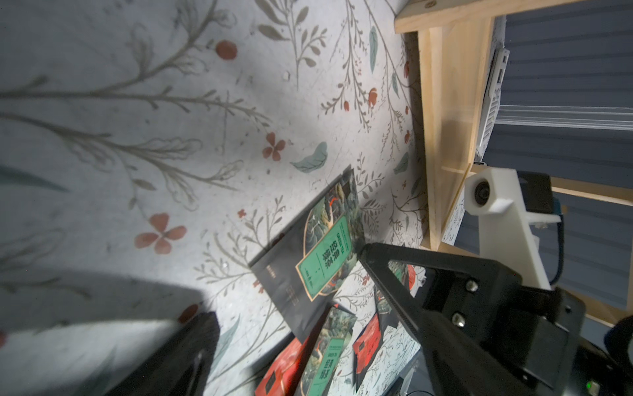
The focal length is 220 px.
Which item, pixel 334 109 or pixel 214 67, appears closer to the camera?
pixel 214 67

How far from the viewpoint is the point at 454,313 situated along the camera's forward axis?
0.460 feet

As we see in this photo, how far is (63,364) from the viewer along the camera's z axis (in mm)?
68

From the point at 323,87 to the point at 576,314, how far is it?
0.172m

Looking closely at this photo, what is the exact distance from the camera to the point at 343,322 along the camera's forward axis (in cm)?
20.1

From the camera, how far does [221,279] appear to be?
102 millimetres

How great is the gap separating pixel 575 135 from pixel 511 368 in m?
0.804

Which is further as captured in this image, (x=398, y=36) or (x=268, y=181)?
(x=398, y=36)

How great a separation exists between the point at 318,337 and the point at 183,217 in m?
0.144

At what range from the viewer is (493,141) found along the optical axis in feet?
2.313

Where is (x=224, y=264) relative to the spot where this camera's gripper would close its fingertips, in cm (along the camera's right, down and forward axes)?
(-4.2, -2.2, 0.5)

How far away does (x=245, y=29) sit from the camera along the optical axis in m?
0.082

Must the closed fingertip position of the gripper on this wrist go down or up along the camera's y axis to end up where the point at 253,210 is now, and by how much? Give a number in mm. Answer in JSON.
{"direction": "up", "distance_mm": 45}

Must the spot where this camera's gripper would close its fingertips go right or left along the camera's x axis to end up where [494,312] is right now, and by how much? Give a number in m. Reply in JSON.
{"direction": "right", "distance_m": 0.105}

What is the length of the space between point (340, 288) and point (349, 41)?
0.169m

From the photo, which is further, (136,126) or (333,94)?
(333,94)

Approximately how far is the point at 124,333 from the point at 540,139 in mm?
932

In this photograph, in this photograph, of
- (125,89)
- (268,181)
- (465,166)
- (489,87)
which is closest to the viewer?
(125,89)

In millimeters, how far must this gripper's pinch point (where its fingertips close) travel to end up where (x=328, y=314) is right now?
89

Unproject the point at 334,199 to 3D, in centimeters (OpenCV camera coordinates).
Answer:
(1.2, 0.1, 15.1)

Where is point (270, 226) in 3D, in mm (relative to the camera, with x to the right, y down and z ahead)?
(-24, 14, 115)

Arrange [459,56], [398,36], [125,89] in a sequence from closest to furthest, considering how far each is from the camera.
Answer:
1. [125,89]
2. [398,36]
3. [459,56]

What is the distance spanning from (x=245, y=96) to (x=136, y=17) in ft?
0.117

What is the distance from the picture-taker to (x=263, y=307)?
126 millimetres

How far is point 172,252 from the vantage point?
8.3 centimetres

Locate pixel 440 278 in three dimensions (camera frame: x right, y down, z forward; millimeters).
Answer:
(90, 55, 161)

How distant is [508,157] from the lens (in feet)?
2.213
